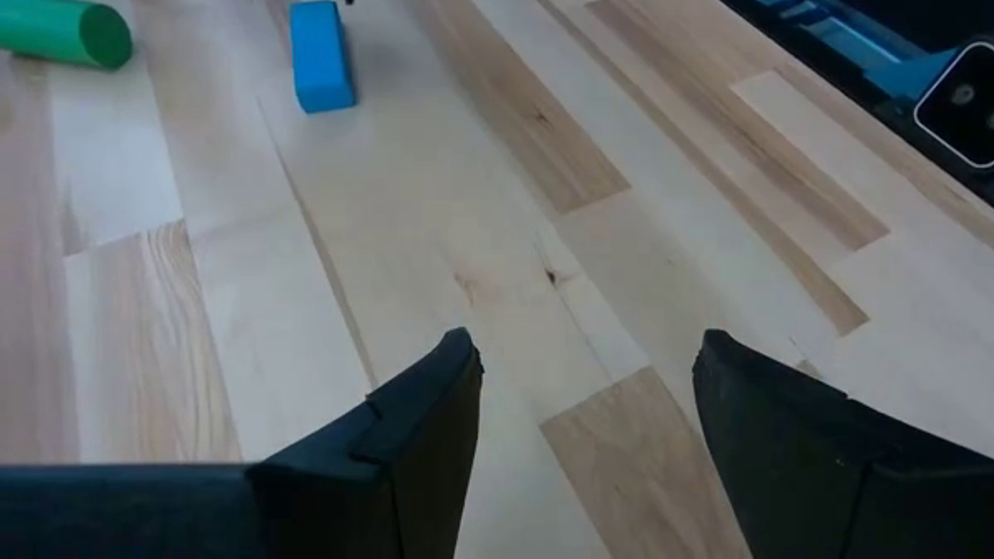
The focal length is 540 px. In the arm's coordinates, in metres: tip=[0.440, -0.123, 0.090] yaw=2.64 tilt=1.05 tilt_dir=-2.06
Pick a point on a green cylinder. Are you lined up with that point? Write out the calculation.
Green cylinder: at (72, 30)
Spot straight below the gripper: (573, 484)
Error right in the image: about -0.231 m
Error up in the image: about 0.190 m
Image right, in the arm's axes = (cos(yaw), sin(yaw)) = (cos(2.64), sin(2.64)) = (-0.877, 0.481)
Image up, in the arm's axes = (-sin(yaw), cos(yaw)) = (-0.481, -0.877)
Move = error right * image right + error up * image up = -0.231 * (-0.877, 0.481) + 0.190 * (-0.481, -0.877) = (0.111, -0.278) m
New position = tip + move = (0.440, -0.123) + (0.111, -0.278) = (0.551, -0.401) m
Distance to move = sqrt(0.111^2 + (-0.278)^2) = 0.299 m
Lined up (within 0.02 m)? 0.299 >= 0.02, so no
